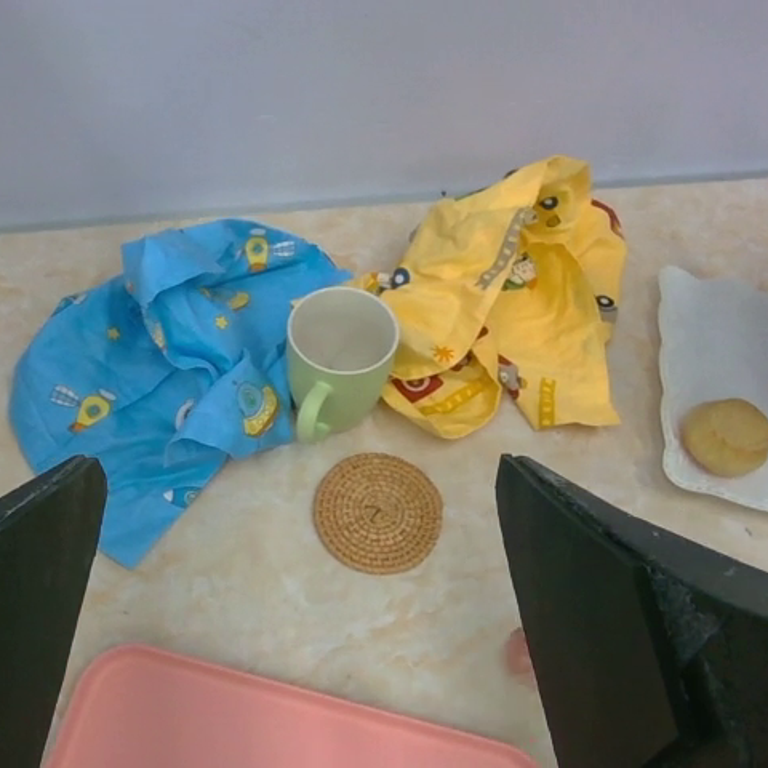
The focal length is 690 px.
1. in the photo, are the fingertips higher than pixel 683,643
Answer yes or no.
Yes.
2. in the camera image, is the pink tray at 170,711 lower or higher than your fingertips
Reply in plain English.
The pink tray at 170,711 is lower in the camera image.
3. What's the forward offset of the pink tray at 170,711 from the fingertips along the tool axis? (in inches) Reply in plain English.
Around 1.7 in forward.
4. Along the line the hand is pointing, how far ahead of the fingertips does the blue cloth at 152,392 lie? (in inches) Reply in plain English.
11.1 in.
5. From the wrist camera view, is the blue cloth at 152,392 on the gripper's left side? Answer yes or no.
Yes
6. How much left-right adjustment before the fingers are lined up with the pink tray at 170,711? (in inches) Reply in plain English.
My estimate is 3.2 in to the left.
